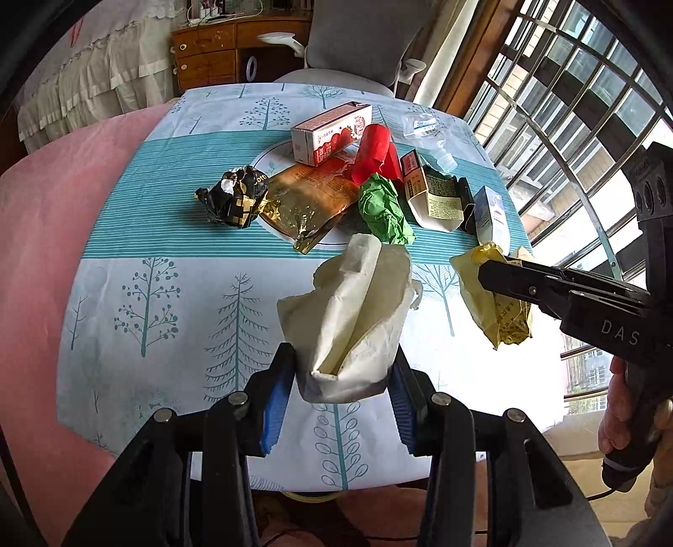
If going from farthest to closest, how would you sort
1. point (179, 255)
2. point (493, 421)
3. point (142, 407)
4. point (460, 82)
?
point (460, 82), point (179, 255), point (142, 407), point (493, 421)

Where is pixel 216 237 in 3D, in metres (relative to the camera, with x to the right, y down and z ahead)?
(-0.125, -0.049, 0.250)

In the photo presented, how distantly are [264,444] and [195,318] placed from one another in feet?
0.612

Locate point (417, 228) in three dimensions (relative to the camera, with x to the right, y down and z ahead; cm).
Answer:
(9.8, -6.7, 29.6)

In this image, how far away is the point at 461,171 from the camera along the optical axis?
372mm

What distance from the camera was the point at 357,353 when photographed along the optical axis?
3.35 inches

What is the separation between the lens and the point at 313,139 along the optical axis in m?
0.266

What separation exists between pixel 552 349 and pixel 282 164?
1.478 ft

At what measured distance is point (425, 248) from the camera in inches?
11.28

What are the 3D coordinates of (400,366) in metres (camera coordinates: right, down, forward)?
(0.025, 0.032, 0.094)

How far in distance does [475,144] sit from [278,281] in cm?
49.5

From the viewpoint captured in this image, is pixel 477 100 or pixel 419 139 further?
pixel 477 100

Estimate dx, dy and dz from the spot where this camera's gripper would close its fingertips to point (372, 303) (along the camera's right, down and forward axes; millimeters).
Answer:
(14, -28, -35)

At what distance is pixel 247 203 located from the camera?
0.219 meters

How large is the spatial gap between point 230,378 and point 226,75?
1.421 m

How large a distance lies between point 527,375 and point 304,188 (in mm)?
351

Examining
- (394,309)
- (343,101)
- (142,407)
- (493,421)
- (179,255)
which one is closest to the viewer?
(493,421)

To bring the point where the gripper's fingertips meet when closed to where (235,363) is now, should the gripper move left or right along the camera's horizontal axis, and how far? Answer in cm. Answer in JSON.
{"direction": "left", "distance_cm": 8.6}

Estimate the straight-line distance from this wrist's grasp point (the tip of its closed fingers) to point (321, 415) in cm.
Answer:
10.3

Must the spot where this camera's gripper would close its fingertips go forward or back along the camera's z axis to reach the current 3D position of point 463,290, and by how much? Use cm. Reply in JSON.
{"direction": "forward", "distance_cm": 2.3}

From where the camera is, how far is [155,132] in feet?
1.020

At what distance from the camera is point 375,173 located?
0.803ft

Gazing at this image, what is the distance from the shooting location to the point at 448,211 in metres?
0.289

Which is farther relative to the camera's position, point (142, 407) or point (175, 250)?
point (175, 250)

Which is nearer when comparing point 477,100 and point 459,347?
point 459,347

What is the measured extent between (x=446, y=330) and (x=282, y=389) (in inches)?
8.30

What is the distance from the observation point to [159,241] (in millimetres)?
237
